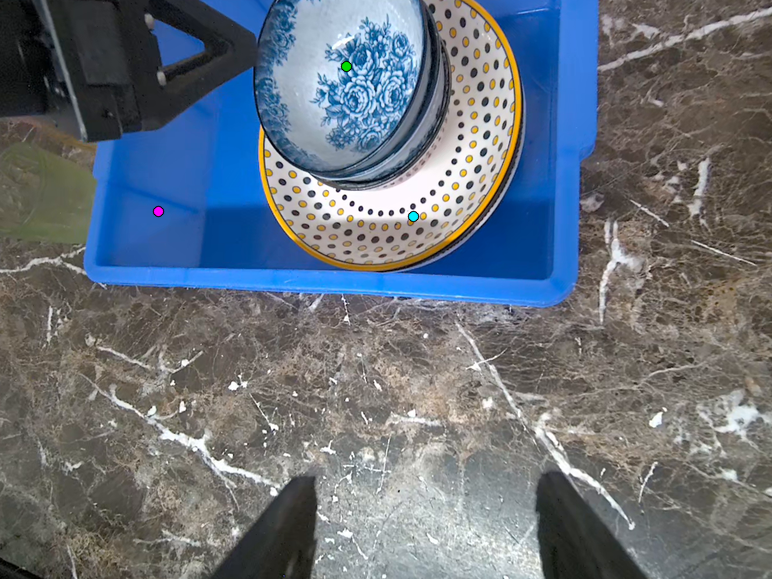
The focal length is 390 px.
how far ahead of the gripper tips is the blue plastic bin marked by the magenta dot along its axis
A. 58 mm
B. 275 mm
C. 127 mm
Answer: B
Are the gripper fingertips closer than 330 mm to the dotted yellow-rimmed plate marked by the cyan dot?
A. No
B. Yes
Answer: B
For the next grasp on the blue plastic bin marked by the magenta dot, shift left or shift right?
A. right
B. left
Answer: B
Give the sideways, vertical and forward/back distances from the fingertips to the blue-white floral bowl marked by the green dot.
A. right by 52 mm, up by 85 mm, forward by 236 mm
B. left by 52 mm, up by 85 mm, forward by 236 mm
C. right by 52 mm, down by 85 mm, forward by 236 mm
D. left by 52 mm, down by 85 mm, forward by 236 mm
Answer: B
